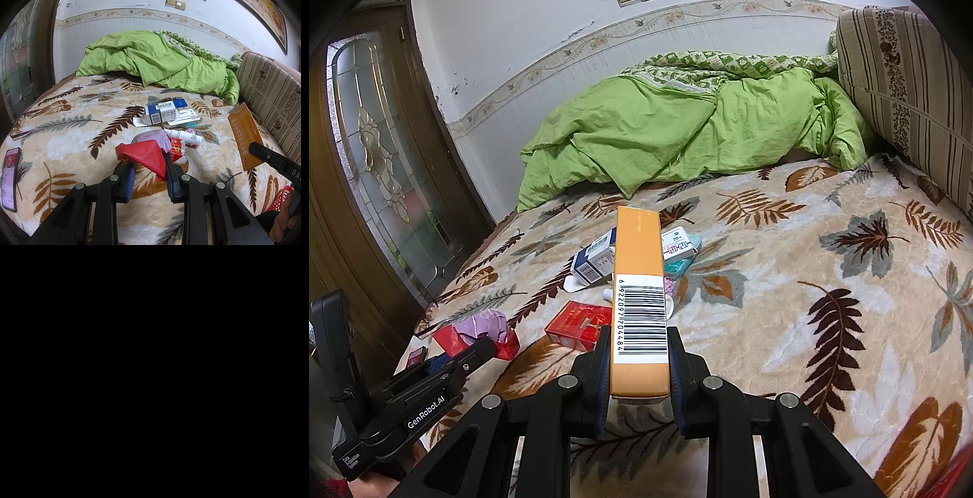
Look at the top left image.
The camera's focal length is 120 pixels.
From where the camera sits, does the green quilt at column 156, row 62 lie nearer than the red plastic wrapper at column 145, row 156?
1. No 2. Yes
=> 1
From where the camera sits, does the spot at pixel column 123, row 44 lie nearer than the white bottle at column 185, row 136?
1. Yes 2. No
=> 2
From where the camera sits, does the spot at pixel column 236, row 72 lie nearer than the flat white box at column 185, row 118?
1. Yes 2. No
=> 2
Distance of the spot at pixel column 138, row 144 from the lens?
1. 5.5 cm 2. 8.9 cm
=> 2
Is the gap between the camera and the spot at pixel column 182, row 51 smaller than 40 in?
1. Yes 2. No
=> 1
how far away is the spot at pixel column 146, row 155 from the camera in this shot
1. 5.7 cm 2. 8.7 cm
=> 2
